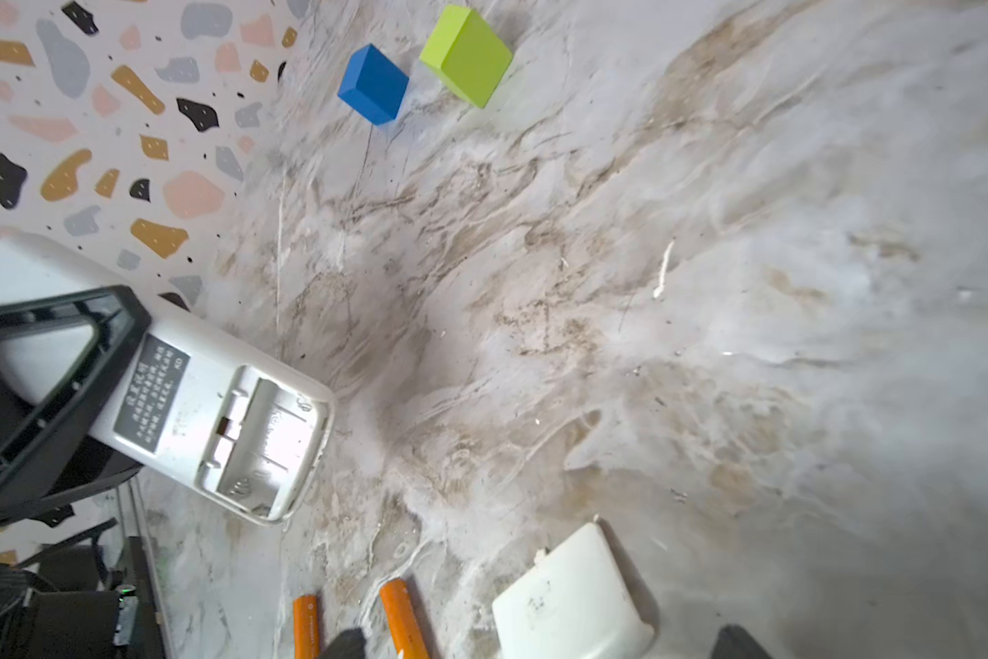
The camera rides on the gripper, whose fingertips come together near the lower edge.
fingertips to the green cube at column 465, row 52 (inches) = 9.7
the blue cube at column 373, row 84 offset left or right of the gripper (inches; use signs: + is right) = -4.1
gripper tip distance to the label (inches) = 6.4
the blue cube at column 373, row 84 vert. offset from the gripper axis, wrist cam (inches; positive means down) = -4.5
the blue cube at column 373, row 84 approach depth from the gripper tips (inches) = 11.6
